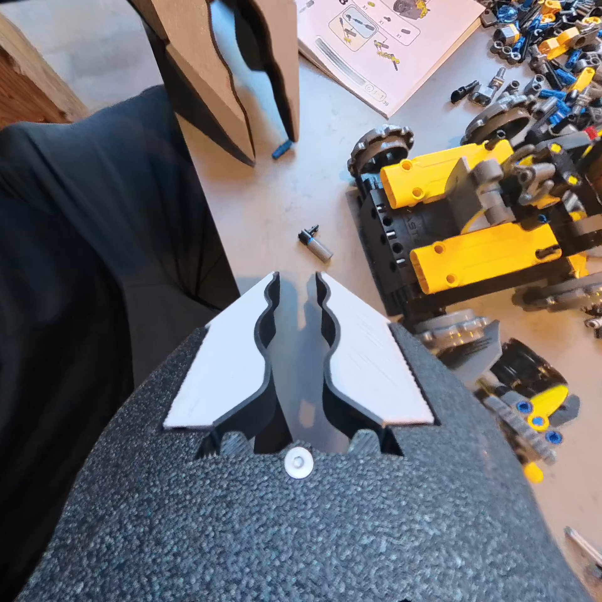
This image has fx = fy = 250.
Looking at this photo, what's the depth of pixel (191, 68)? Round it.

About 13 centimeters

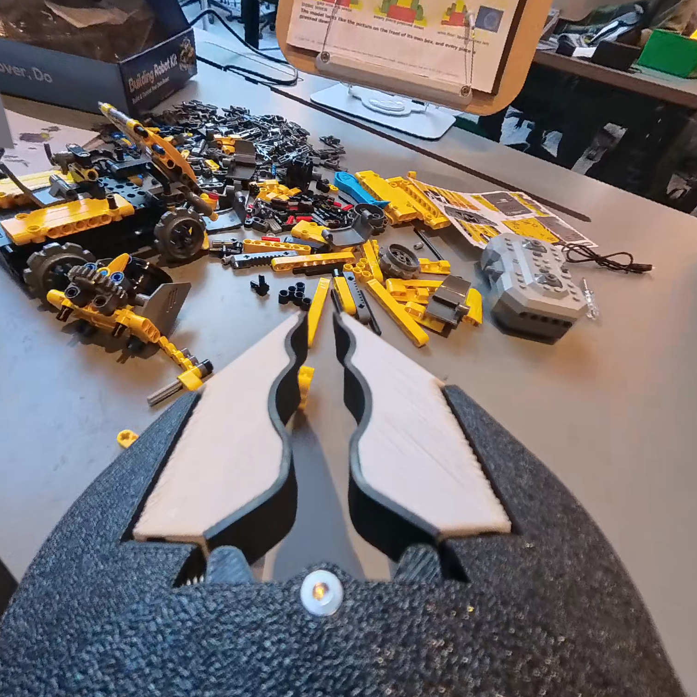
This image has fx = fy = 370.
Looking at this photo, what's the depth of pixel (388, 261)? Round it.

About 30 centimeters

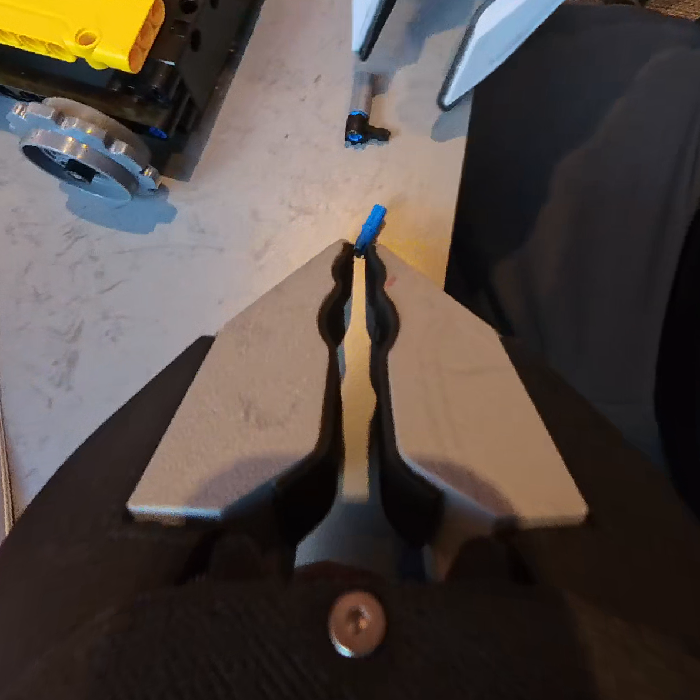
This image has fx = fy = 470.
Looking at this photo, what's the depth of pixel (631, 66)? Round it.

About 26 centimeters

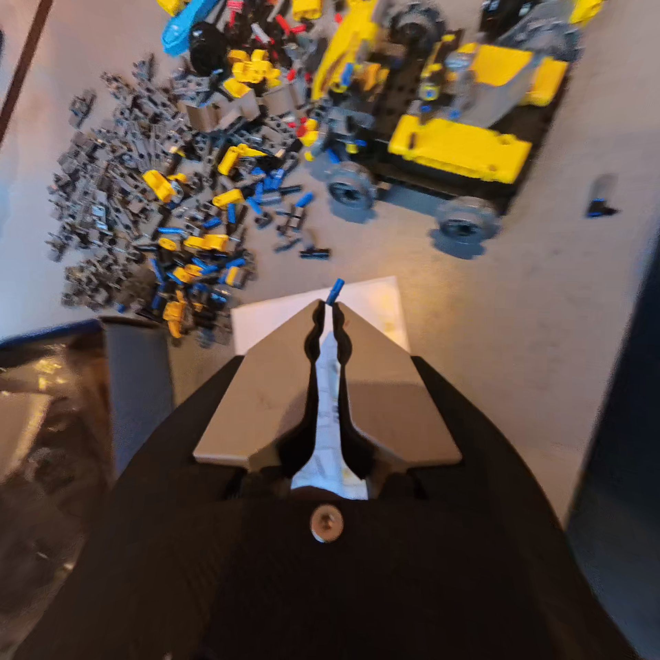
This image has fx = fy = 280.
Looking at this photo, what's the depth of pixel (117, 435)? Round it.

About 17 centimeters

